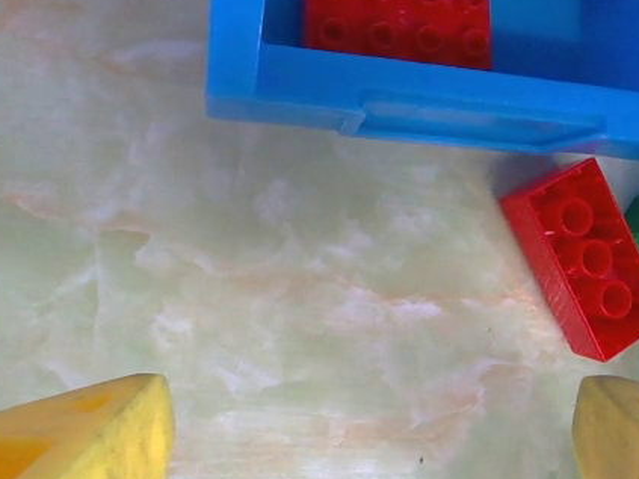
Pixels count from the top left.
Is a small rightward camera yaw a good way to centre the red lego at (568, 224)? yes
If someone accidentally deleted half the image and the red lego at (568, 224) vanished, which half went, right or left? right
